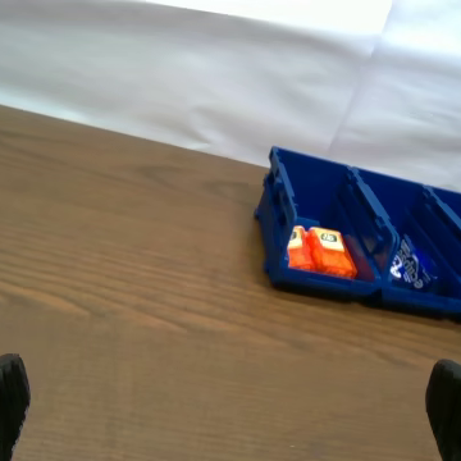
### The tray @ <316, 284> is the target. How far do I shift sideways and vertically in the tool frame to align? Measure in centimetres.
Go 7 cm to the right and 14 cm down.

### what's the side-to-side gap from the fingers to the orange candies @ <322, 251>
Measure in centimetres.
Maybe 8 cm to the right.

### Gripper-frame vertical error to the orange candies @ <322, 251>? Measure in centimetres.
It's 13 cm down.

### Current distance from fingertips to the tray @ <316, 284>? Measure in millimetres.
Close to 295 mm.

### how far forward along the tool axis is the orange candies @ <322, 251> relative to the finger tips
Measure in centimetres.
29 cm.

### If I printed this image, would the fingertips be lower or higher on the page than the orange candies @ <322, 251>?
The fingertips are lower in the image.

